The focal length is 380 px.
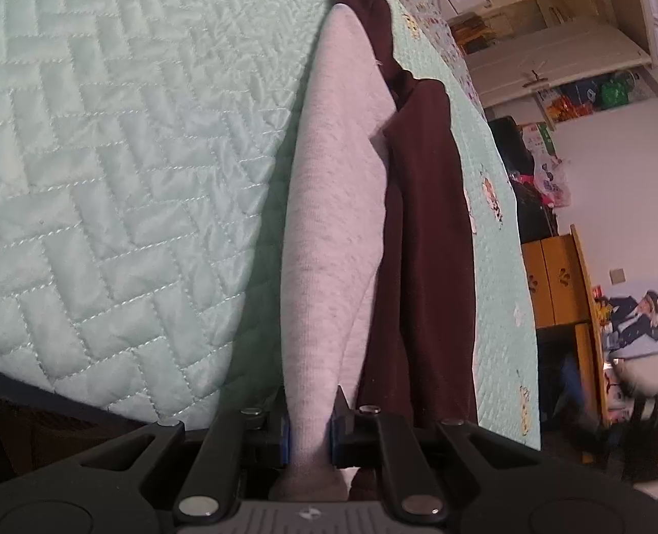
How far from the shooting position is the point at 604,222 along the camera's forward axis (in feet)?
5.854

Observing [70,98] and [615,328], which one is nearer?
[70,98]

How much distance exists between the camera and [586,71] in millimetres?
1971

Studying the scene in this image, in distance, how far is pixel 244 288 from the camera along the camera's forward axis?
0.533ft

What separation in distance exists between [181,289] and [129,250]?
0.088ft

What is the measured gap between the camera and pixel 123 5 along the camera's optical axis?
0.439 ft

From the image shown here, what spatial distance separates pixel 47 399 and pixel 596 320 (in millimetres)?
1600

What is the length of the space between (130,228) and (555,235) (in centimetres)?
181.6

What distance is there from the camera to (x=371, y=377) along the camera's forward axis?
0.596ft

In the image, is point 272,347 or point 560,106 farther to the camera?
point 560,106

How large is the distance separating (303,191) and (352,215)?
30 mm

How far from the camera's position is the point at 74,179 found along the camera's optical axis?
0.349 feet

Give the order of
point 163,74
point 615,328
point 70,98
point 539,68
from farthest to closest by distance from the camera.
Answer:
point 539,68, point 615,328, point 163,74, point 70,98

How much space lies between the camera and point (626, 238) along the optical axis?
5.450 ft

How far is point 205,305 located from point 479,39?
15.656ft

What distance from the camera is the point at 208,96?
169 mm

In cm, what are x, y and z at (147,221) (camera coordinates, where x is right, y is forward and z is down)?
(-6.7, 12.9, -1.8)

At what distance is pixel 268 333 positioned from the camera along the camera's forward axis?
17.0cm

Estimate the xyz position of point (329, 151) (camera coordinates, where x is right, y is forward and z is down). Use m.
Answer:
(0.000, 0.185, -0.059)

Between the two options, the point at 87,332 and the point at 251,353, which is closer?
the point at 87,332

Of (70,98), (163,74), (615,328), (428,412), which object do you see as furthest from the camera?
(615,328)

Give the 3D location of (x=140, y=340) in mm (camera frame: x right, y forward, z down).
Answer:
(-68, 122, 25)

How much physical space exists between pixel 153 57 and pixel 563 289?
1.624m
